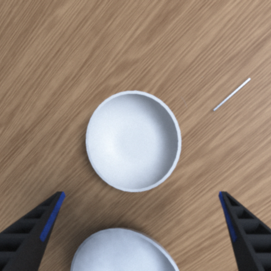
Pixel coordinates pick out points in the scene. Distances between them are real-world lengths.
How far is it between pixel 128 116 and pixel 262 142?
0.148 m

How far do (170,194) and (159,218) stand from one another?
0.110 ft

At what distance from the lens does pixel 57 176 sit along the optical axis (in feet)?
0.875

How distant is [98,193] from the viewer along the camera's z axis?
246 mm

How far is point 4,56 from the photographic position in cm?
29.2

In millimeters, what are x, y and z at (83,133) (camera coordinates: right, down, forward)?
(-67, -3, 251)

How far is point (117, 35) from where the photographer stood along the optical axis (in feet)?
0.758

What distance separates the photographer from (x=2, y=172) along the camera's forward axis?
0.301 meters

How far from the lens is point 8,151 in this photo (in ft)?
0.968

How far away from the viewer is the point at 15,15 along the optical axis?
28.3 cm

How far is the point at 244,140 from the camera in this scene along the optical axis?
186mm

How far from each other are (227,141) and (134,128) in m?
0.106

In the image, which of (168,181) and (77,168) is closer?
(168,181)

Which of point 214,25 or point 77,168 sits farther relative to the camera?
point 77,168

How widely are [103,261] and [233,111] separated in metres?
0.238

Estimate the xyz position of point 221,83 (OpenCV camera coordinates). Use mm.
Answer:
(92, -56, 192)
